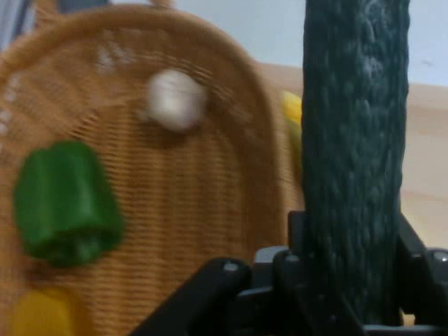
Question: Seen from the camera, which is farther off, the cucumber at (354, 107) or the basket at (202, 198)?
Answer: the basket

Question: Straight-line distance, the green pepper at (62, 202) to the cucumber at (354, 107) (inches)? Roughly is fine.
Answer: 11 inches

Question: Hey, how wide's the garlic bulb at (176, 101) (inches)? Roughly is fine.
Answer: 2 inches

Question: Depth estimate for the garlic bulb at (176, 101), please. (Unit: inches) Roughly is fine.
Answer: 16 inches

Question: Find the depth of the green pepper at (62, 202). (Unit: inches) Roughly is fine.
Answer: 15 inches

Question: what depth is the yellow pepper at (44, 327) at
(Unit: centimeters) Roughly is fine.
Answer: 35 centimeters

